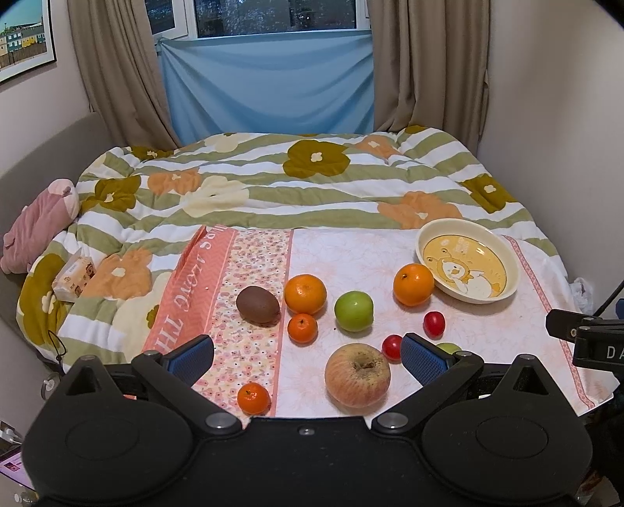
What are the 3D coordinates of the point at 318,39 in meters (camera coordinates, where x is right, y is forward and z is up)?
(0.056, 1.157, 1.204)

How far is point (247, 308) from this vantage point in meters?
0.390

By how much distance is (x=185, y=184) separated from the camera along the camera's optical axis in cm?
101.9

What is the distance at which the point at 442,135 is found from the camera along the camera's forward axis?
3.661 ft

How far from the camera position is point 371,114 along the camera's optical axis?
146.7 cm

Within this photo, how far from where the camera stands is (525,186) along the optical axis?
1.027m

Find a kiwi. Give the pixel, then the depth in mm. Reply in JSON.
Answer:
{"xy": [257, 304], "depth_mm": 390}

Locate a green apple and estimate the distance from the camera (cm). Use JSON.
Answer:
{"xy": [354, 310], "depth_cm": 36.0}

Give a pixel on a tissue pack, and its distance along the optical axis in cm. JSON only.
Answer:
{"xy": [74, 279], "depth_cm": 63.3}

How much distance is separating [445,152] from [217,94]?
121.6 centimetres

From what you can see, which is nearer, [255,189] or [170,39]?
[255,189]

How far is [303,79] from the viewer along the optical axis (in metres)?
1.321

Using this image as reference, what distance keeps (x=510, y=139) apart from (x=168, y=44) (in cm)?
184.4

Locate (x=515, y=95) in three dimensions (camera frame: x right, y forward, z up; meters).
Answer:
(0.976, 0.911, 0.825)

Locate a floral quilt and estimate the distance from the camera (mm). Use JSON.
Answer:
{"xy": [273, 183], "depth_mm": 1010}

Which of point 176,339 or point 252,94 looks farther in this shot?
point 252,94

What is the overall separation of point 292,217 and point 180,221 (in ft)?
1.267

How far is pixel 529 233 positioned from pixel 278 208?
825mm

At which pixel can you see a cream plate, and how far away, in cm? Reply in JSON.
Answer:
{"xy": [425, 240], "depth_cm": 48.6}

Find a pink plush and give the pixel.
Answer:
(35, 230)

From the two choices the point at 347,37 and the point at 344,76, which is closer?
the point at 347,37

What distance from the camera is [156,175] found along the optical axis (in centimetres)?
102.7

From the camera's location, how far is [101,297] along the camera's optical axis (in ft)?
2.156
